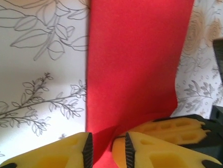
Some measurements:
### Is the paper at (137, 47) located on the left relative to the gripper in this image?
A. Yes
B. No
B

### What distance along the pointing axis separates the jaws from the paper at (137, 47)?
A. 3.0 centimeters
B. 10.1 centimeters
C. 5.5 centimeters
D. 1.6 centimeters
C

